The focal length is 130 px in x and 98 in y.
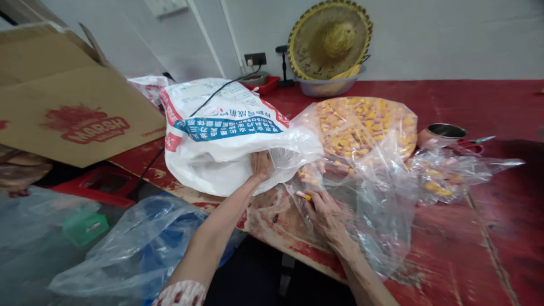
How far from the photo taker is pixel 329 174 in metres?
0.431

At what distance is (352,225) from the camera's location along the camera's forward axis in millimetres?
332

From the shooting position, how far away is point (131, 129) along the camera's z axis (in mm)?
603

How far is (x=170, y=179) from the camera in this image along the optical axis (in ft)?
1.652

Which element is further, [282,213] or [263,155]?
[263,155]

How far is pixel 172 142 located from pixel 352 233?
0.579m

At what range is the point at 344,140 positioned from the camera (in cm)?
48.9

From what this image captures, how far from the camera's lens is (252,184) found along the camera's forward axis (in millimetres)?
365

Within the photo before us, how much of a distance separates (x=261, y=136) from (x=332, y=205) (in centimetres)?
29.7

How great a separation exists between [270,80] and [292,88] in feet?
0.553

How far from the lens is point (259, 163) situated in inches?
16.94

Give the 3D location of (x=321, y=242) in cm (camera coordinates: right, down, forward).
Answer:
(11.2, 27.2, 31.1)

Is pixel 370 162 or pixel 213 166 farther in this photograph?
pixel 213 166

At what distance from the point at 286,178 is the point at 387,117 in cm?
42.0

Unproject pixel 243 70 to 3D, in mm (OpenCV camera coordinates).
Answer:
(-233, -879, 1069)

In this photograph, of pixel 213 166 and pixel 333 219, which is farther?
pixel 213 166

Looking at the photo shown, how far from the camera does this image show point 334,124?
0.521 meters

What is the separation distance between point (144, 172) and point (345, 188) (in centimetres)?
75.5

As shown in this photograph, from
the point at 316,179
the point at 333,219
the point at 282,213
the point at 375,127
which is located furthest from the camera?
the point at 375,127

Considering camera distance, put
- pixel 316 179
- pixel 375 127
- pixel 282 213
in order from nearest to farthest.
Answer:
pixel 282 213 < pixel 316 179 < pixel 375 127

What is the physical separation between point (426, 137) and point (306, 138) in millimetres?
362

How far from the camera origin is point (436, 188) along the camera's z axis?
13.61 inches

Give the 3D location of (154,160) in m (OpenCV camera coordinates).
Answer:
(-0.522, 0.042, 0.558)
